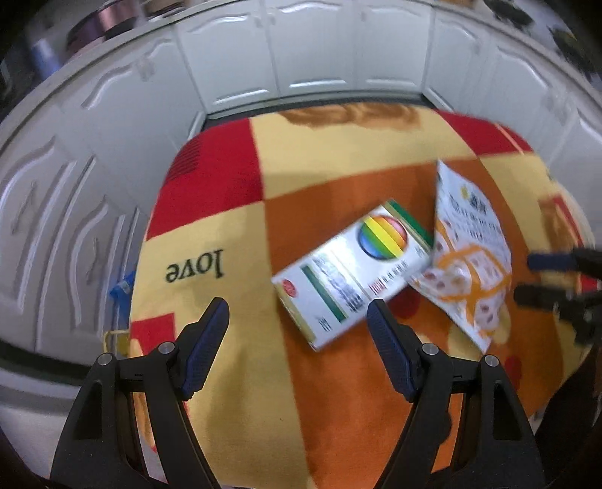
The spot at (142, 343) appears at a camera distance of 146 millimetres.
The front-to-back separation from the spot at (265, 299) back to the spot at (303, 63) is 798 millimetres.
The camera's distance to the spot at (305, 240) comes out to 174 millimetres.
